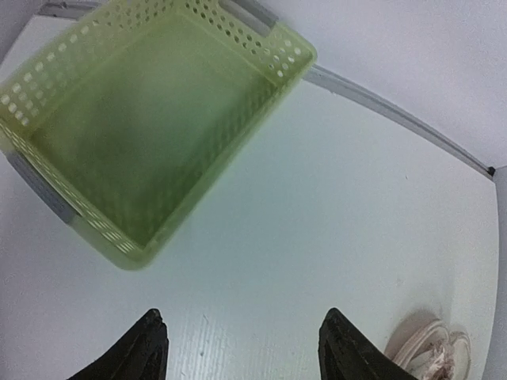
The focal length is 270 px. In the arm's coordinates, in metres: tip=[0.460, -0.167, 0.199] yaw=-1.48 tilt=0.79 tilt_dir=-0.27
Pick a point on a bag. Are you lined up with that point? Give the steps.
Bag: pixel (434, 361)
Where the gripper would land, going straight down: (184, 284)
Error right in the picture ~ 0.346 m
Error up in the picture ~ -0.152 m
Picture right, in the arm's axes = (cos(yaw), sin(yaw)) = (cos(-1.48), sin(-1.48)) = (0.091, -0.996)
Picture up, in the arm's axes = (-sin(yaw), cos(yaw)) = (0.996, 0.091)
Move = error right * picture right + error up * picture up = 0.346 * (0.091, -0.996) + (-0.152) * (0.996, 0.091) = (-0.120, -0.358) m
Goal = tip + move = (0.460, -0.167) + (-0.120, -0.358) = (0.340, -0.525) m
Length of the move = sqrt((-0.120)**2 + (-0.358)**2) = 0.378 m
Lined up (within 0.02 m)? 0.378 >= 0.02, so no
